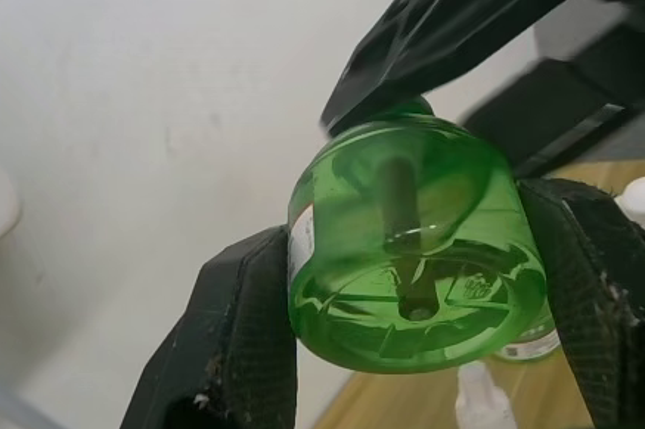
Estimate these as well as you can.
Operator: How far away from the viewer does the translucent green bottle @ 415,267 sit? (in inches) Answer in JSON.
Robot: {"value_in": 3.5}
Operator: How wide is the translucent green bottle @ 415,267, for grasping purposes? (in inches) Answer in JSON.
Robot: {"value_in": 1.6}
